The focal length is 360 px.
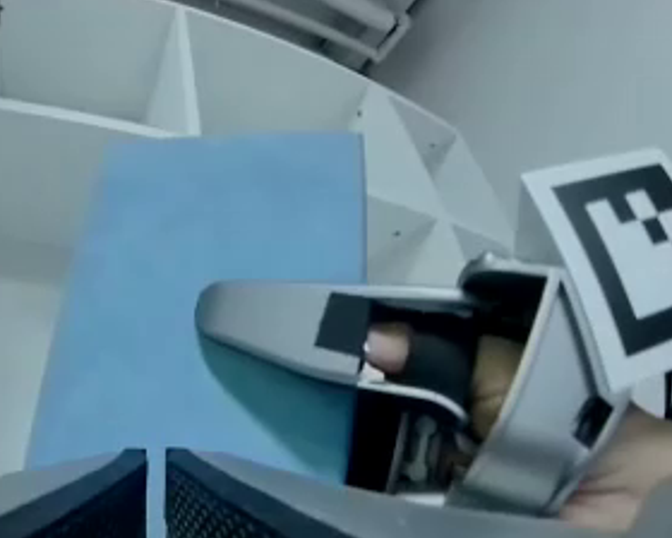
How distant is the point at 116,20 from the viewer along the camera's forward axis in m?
0.417

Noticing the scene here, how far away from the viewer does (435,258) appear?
0.598 m

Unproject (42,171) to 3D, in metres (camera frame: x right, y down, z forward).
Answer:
(-0.291, -0.108, 0.281)

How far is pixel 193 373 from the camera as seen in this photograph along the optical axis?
13.5cm

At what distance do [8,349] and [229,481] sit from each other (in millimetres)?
420

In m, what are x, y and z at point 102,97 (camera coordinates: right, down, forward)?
(-0.381, -0.316, 0.507)

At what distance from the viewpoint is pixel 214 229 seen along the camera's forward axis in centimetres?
16.3

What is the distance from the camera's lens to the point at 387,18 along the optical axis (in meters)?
1.206

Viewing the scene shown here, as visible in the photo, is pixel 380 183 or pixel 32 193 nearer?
pixel 32 193

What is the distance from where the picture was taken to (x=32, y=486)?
5.8 cm

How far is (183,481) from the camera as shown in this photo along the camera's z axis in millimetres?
88

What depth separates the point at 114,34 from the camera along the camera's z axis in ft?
1.417

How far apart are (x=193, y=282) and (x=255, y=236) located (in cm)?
3.6

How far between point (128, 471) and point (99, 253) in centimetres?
11.3

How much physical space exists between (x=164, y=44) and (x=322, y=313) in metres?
0.579

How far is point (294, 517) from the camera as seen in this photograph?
0.073 m

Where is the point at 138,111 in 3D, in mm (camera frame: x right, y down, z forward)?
(-338, -300, 563)

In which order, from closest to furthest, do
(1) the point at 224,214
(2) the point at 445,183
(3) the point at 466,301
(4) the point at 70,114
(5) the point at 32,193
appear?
1. (3) the point at 466,301
2. (1) the point at 224,214
3. (4) the point at 70,114
4. (5) the point at 32,193
5. (2) the point at 445,183

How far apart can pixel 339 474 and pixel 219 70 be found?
2.072ft

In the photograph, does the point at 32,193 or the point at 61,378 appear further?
the point at 32,193

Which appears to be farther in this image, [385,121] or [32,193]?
[385,121]

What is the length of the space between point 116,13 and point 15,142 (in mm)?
319

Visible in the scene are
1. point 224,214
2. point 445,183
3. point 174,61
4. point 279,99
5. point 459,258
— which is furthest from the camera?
point 445,183
